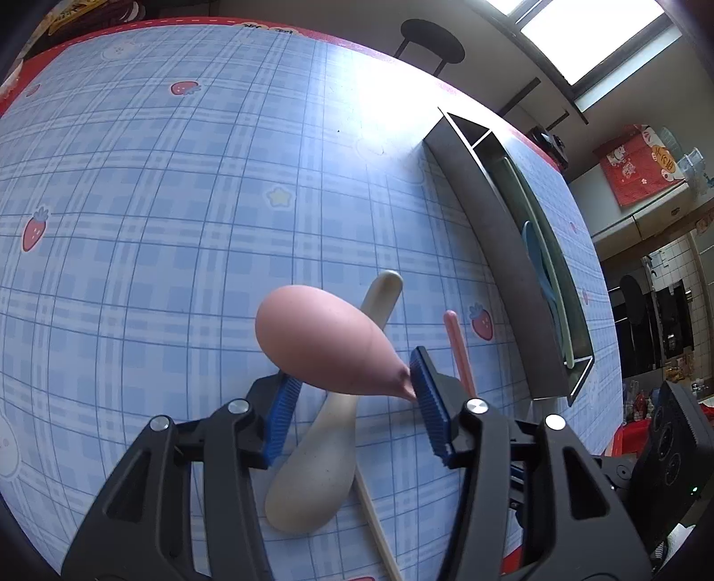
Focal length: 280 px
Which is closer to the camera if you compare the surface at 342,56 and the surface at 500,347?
The surface at 500,347.
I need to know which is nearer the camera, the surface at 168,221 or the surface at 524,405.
The surface at 168,221.
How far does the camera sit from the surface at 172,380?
10.0 cm.
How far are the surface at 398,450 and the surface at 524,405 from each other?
13.3 cm.
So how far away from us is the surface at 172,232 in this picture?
12.1 cm.
